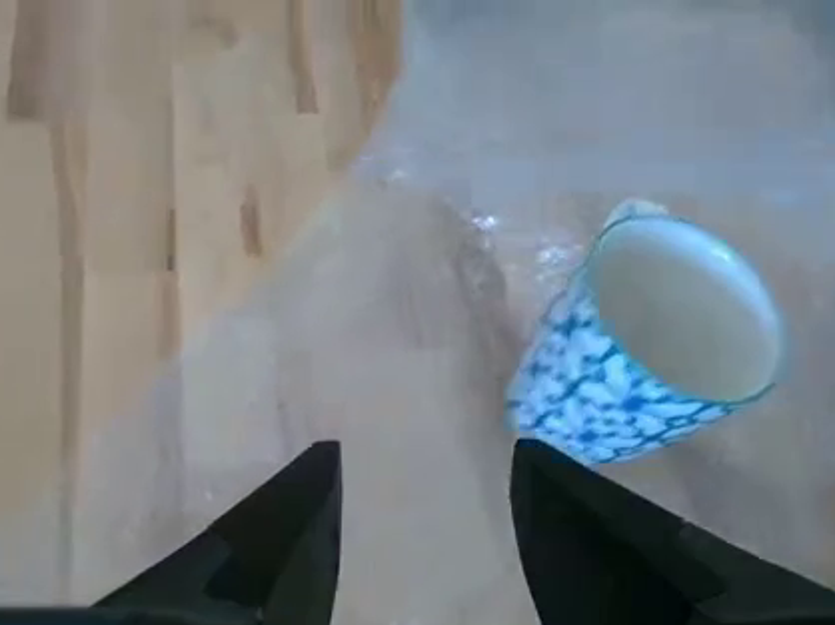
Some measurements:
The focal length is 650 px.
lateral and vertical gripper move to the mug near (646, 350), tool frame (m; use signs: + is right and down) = [0.094, 0.027]
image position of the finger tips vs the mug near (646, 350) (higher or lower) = lower
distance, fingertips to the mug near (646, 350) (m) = 0.168
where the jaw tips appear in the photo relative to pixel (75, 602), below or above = above
